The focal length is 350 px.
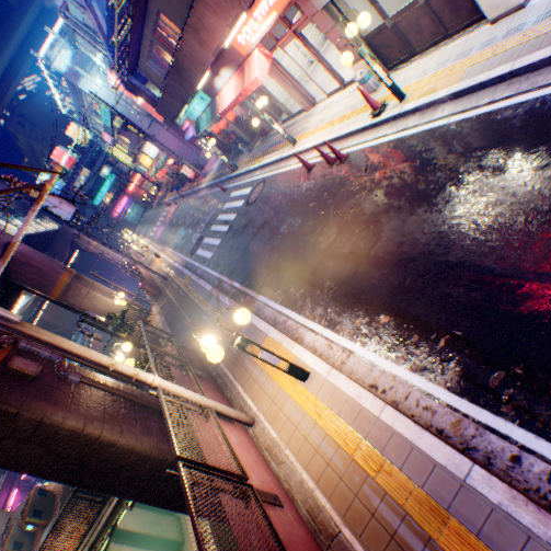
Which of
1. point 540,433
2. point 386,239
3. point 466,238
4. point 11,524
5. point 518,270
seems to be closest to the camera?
point 540,433

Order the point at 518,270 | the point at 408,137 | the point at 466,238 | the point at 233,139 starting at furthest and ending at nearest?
1. the point at 233,139
2. the point at 408,137
3. the point at 466,238
4. the point at 518,270

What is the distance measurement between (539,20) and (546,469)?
7.67 meters

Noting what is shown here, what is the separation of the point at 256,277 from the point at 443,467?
8.23 metres

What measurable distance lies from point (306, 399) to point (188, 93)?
609 inches

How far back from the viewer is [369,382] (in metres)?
5.72

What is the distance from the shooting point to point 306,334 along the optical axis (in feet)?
25.5

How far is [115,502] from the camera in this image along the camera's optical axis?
10.8m

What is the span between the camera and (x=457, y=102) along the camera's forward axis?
26.2ft

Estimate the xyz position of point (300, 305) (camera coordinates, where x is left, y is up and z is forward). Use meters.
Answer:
(-0.60, -0.75, 8.60)

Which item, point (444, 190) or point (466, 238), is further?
point (444, 190)

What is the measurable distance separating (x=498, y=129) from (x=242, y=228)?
34.0ft

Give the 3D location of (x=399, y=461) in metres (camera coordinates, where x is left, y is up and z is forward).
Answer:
(-1.59, -2.41, 4.42)

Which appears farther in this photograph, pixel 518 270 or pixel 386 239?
pixel 386 239

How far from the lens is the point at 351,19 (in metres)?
10.3

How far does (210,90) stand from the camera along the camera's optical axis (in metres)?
17.7

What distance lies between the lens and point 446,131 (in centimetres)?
777

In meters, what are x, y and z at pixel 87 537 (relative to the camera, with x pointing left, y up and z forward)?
(6.33, -8.79, 10.71)

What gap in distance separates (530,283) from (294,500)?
4560 mm

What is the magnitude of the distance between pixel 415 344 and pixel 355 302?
1.78m

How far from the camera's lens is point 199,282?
51.6ft

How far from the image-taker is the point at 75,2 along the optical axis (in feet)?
67.7

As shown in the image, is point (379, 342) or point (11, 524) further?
point (11, 524)
